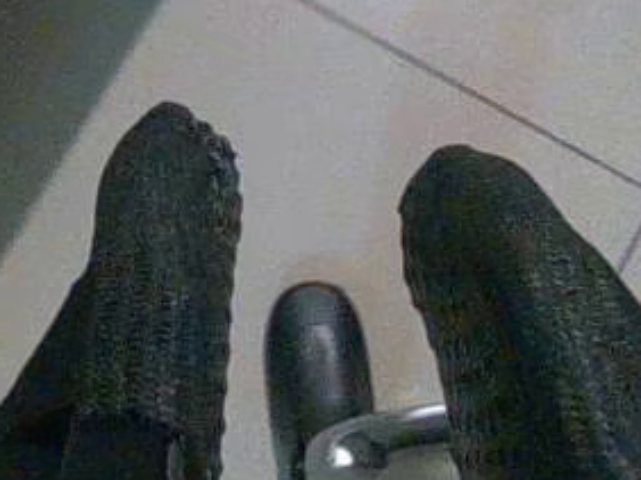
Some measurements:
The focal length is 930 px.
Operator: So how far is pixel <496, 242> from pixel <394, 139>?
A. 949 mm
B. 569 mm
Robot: B. 569 mm
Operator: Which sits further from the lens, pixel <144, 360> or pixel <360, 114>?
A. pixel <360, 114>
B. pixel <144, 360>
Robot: A. pixel <360, 114>
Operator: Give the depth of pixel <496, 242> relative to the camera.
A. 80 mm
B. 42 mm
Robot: A. 80 mm
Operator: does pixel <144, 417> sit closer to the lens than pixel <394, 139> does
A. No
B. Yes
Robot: B. Yes
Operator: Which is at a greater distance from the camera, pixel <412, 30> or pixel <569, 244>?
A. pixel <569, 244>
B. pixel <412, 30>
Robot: B. pixel <412, 30>
